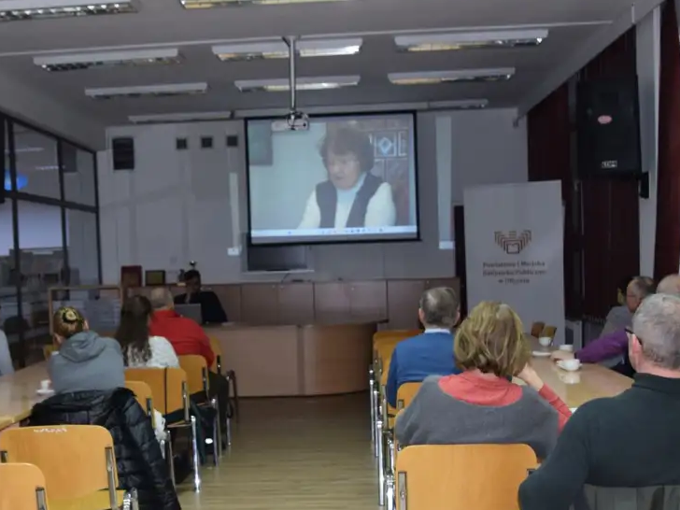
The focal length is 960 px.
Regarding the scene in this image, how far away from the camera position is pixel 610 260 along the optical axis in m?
8.85

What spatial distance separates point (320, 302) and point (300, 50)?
421cm

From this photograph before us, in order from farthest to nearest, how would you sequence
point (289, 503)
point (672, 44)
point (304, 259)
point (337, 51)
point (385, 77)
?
point (304, 259)
point (385, 77)
point (337, 51)
point (672, 44)
point (289, 503)

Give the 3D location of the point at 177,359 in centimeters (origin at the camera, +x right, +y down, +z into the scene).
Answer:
(-106, 68, 619)

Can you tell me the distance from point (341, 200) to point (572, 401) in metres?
7.96

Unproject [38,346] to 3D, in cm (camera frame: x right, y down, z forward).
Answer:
(-324, 98, 1021)

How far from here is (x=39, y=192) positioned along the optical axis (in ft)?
35.4

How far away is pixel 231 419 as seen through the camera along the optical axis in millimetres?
8517

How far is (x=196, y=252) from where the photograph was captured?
515 inches

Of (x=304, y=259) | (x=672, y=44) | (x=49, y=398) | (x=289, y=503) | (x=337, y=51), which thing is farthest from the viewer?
(x=304, y=259)

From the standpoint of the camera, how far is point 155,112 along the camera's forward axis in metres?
12.2

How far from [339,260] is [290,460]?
624 cm

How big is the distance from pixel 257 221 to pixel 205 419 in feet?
18.2

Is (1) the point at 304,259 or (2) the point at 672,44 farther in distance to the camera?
(1) the point at 304,259

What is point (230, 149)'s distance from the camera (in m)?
13.0

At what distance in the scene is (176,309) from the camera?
8.71 meters

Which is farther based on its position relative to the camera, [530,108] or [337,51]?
[530,108]

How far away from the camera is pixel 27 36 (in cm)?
802

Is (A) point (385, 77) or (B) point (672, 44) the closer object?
(B) point (672, 44)

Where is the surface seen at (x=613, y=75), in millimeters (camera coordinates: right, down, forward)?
(2335, -1526, 8510)

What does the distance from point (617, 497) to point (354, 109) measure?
34.3 ft

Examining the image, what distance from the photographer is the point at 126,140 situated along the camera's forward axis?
13.2 metres

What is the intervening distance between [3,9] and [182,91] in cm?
355
